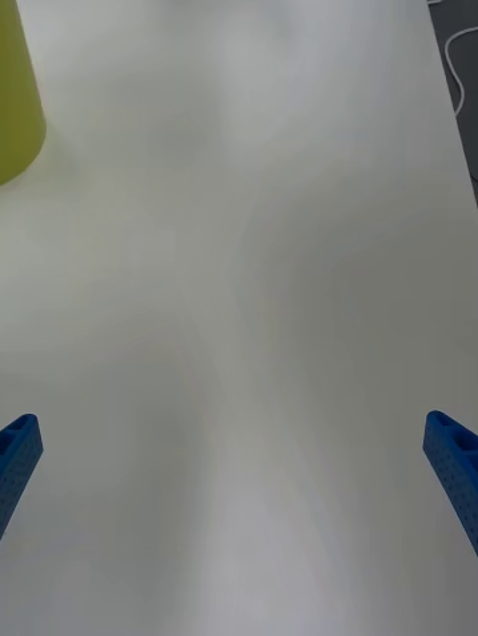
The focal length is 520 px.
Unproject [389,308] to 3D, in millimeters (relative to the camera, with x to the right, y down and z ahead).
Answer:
(134, -9, 468)

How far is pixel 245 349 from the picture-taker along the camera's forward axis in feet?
1.464

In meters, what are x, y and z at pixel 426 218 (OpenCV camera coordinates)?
(0.186, -0.098, 0.511)

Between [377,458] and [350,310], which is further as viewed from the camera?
[350,310]

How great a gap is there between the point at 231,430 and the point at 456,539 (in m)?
0.181

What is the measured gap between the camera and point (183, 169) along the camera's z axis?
0.527m

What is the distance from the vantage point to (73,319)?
0.451m

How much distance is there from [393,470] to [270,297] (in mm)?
173

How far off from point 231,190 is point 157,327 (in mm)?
163

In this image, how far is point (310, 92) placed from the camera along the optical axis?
58.2 centimetres

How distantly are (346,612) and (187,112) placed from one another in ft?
1.595

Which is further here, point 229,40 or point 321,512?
point 229,40

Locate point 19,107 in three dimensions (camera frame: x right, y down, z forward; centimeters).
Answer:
(-20.1, -19.3, 46.3)

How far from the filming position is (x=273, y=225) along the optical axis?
501 mm

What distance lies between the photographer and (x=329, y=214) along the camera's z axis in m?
0.509

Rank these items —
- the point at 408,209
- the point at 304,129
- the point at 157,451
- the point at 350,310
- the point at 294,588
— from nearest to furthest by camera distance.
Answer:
the point at 294,588 → the point at 157,451 → the point at 350,310 → the point at 408,209 → the point at 304,129

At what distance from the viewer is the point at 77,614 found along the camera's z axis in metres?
0.361

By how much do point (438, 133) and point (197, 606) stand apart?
0.507m

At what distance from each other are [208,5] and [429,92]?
301 mm

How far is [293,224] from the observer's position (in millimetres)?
503

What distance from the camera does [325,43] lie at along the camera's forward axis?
0.619m

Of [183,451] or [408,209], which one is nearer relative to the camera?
[183,451]

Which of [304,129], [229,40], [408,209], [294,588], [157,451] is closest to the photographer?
[294,588]
